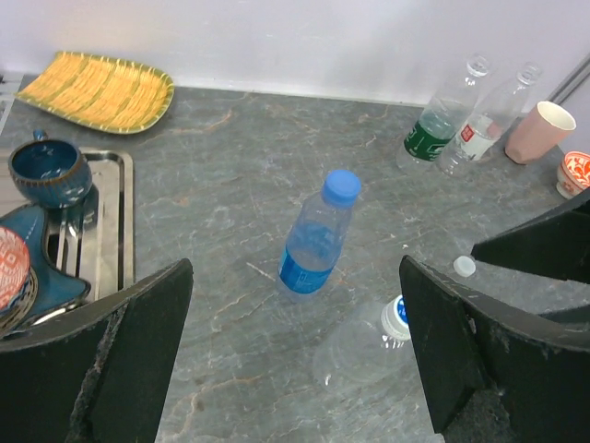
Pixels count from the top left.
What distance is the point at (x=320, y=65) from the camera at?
I'd say 71.1 centimetres.
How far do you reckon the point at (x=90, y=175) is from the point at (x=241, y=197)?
About 21.0 centimetres.
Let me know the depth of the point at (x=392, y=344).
About 29.4 centimetres.
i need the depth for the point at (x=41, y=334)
About 7.6 centimetres from the camera.
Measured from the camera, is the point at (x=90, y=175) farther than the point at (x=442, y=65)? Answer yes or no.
No.
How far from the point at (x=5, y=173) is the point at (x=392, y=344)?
Around 54.0 centimetres.
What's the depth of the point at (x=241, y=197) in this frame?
That's 55.9 centimetres.
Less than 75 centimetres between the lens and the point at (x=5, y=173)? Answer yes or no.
Yes.
